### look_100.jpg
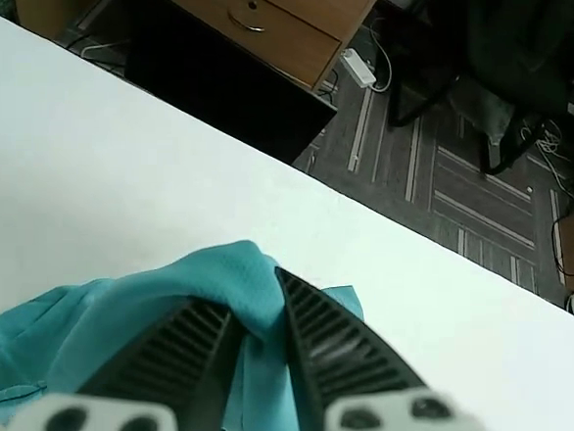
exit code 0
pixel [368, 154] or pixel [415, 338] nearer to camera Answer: The closer one is pixel [415, 338].
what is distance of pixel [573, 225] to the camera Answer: It's roughly 1.65 metres from the lens.
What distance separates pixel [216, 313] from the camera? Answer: That's 0.11 metres.
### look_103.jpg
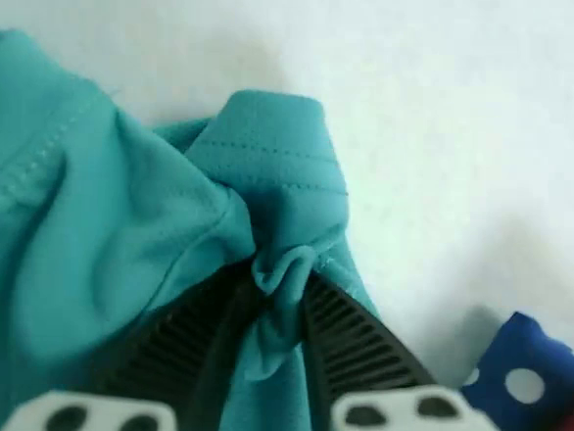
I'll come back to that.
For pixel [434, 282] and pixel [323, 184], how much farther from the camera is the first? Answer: 0.03 metres farther.
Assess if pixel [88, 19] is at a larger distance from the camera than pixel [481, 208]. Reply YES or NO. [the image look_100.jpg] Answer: NO
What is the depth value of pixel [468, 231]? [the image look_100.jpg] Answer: Roughly 1.53 metres from the viewpoint.
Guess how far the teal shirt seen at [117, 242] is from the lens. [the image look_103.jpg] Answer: Depth: 0.10 metres.
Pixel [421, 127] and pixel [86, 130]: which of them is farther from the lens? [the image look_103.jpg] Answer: I'd go with pixel [421, 127].
